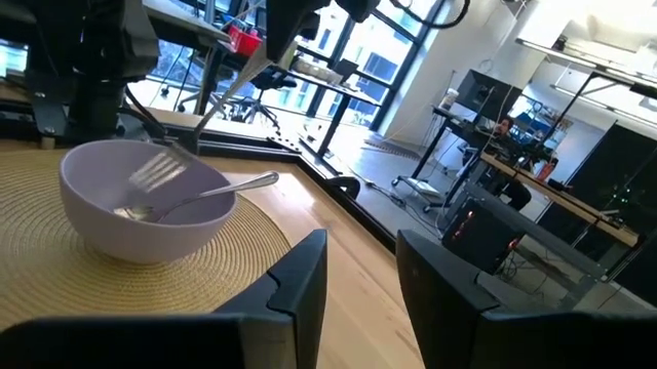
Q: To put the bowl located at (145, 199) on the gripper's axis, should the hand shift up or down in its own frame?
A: down
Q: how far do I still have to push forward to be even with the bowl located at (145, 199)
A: 239 millimeters
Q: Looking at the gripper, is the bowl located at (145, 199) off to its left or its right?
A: left
